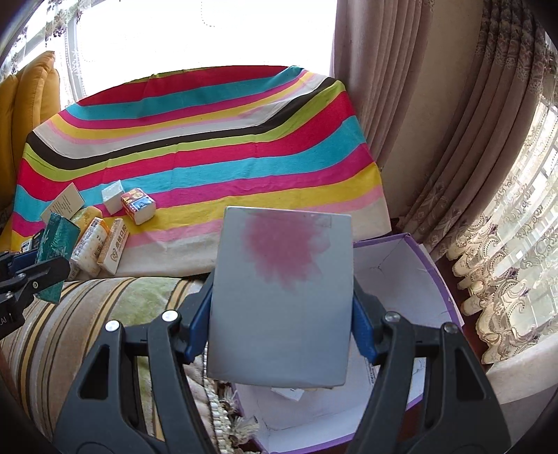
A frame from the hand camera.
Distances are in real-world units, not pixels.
The spot at pixel (x=393, y=130) and the spot at pixel (x=396, y=271) sit about 19.2 inches from each other.
Relative to the camera, the spot at pixel (x=100, y=240) sits at a depth of 8.3 inches.
The camera is separated from the spot at pixel (x=273, y=264) by 3.9 inches.
Looking at the spot at pixel (x=391, y=162) and the spot at pixel (x=272, y=52), the camera sits closer to the spot at pixel (x=272, y=52).
